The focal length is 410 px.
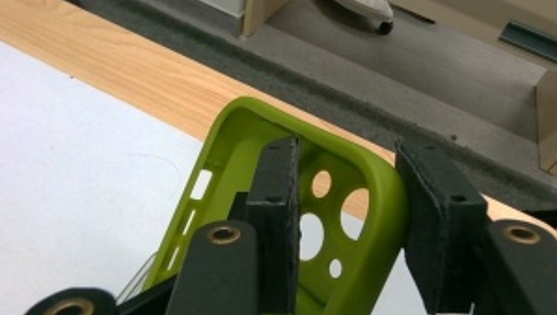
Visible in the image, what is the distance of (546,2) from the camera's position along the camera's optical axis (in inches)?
39.35

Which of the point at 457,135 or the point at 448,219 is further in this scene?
the point at 457,135

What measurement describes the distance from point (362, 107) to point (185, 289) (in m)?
1.376

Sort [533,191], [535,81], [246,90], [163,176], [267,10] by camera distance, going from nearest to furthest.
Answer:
[163,176], [246,90], [533,191], [267,10], [535,81]

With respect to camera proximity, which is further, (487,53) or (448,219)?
(487,53)

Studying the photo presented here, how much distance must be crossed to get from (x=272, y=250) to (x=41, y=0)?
0.425m

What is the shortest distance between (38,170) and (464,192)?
0.813 feet

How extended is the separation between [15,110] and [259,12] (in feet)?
4.480

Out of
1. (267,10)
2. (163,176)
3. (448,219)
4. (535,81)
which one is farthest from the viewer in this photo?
(535,81)

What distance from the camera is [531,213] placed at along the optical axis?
1.053 meters

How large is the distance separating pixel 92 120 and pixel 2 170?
5.9 centimetres

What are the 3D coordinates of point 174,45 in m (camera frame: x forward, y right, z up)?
(1.434, -0.361, 0.392)

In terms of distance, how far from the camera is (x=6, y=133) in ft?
0.864

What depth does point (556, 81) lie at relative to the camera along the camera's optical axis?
1507mm

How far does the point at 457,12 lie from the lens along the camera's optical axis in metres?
1.123

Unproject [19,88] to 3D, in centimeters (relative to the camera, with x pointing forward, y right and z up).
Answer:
(28.9, -17.6, 4.7)

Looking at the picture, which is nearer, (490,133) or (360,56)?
(490,133)

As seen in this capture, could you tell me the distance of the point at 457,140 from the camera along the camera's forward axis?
1.352 m

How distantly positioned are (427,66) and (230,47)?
32.09 inches

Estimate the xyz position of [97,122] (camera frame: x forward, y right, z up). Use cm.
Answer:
(28.2, -12.1, 2.4)

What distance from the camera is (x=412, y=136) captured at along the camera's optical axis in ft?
4.359

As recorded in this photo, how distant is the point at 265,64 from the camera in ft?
4.766

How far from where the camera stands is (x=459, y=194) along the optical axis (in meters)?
0.074
